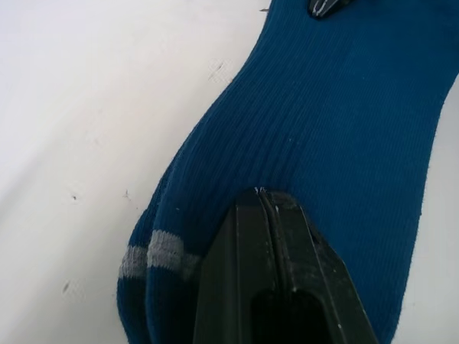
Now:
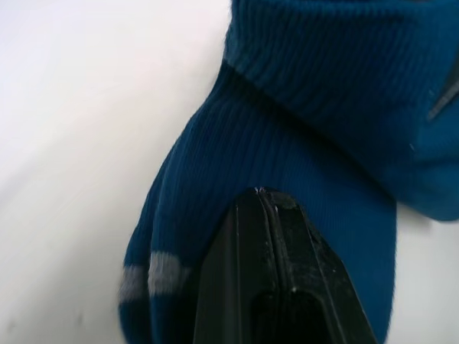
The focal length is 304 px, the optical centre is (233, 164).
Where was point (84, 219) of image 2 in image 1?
[118, 123]
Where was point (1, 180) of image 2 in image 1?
[45, 98]
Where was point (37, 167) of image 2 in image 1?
[73, 87]
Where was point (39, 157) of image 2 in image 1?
[74, 80]
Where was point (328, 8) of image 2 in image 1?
moved
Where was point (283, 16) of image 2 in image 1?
moved
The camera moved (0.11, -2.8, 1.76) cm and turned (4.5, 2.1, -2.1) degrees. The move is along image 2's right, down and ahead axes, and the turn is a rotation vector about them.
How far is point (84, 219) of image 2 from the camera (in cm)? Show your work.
Match in image 1: (118, 123)
Lens distortion: small
With the camera's turn undone = (118, 123) rotated by (-4.5, -2.1, 2.1) degrees = (107, 142)
Disparity in y = 142 - 219 = -77 px
Pixels from centre = 142 - 164 = -22 px
Depth = (focal length * move down - pixels from centre * move ahead) / disparity = (304 * (-2.8) - (-22) * 1.76) / (-77) = (-851.2 - (-38.72)) / (-77) = -812.48 / (-77) = 10.6 cm
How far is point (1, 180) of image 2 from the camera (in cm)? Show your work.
Match in image 1: (45, 98)
Lens distortion: small
With the camera's turn undone = (45, 98) rotated by (-4.5, -2.1, 2.1) degrees = (34, 114)
Disparity in y = 114 - 180 = -66 px
Pixels from centre = 114 - 164 = -50 px
Depth = (focal length * move down - pixels from centre * move ahead) / disparity = (304 * (-2.8) - (-50) * 1.76) / (-66) = (-851.2 - (-88)) / (-66) = -763.2 / (-66) = 11.6 cm
